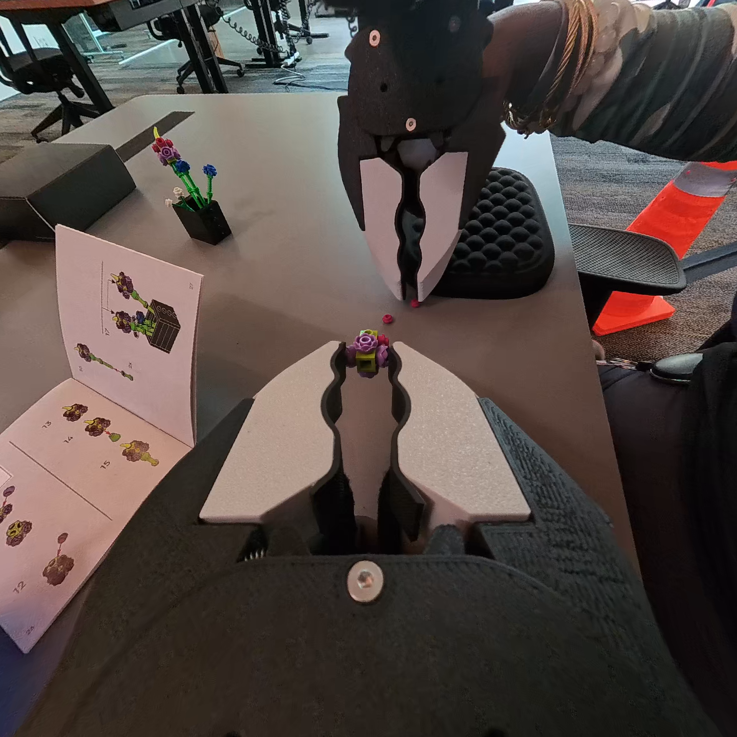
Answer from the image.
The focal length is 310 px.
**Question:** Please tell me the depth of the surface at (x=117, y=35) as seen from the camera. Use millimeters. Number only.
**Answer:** 4278

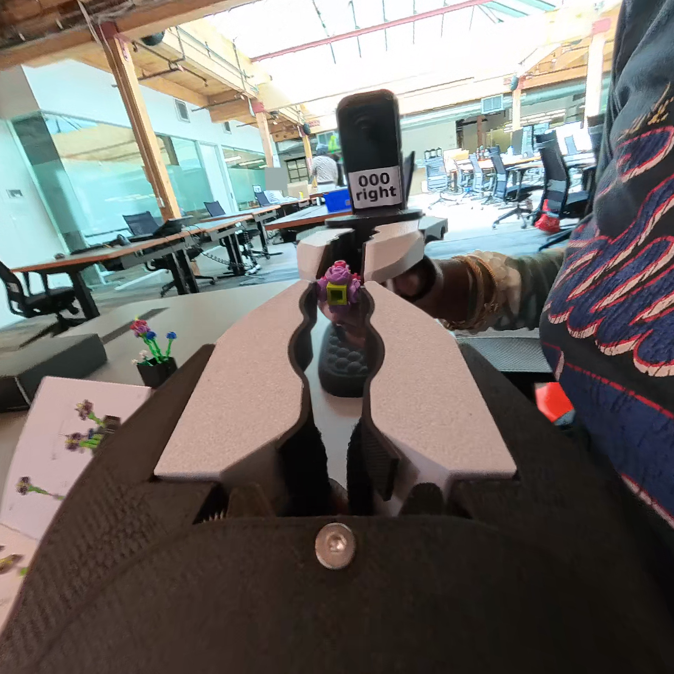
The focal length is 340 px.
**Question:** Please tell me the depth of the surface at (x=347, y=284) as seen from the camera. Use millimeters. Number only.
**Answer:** 138

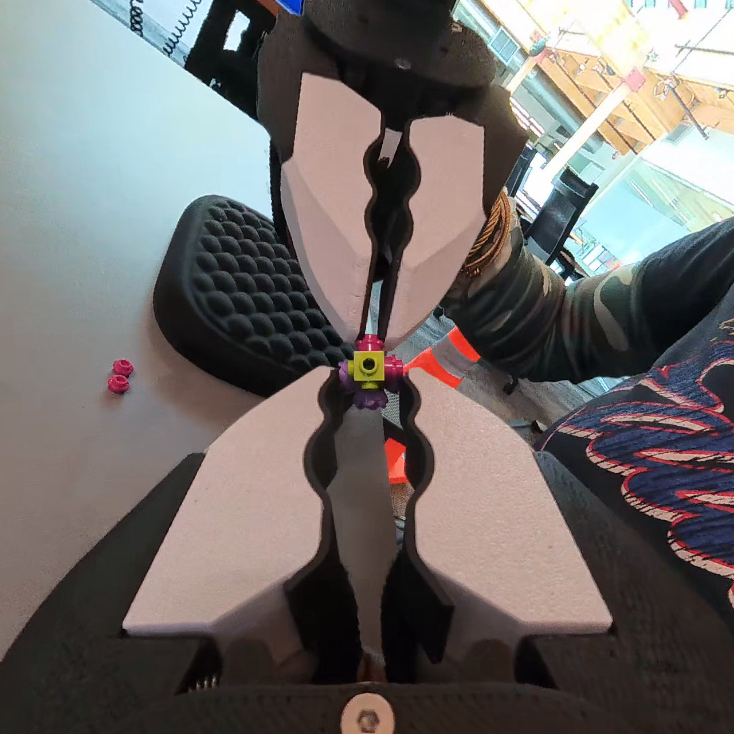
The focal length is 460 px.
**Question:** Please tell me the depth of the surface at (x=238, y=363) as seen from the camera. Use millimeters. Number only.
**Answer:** 225

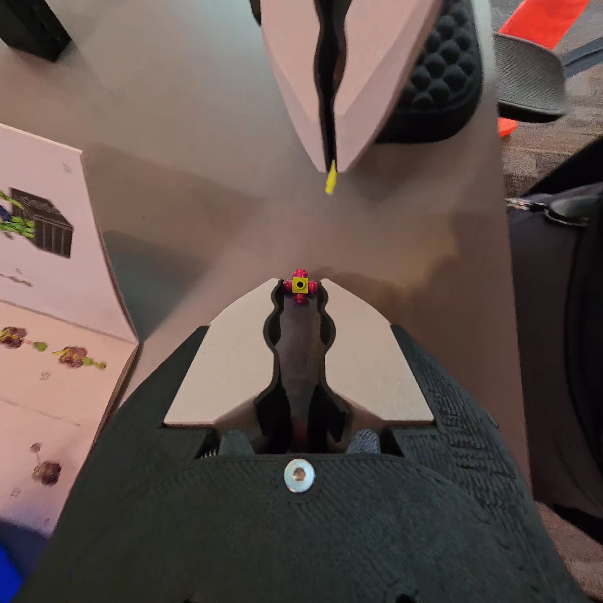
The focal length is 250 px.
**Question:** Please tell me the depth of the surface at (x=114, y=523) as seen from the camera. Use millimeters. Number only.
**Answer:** 43

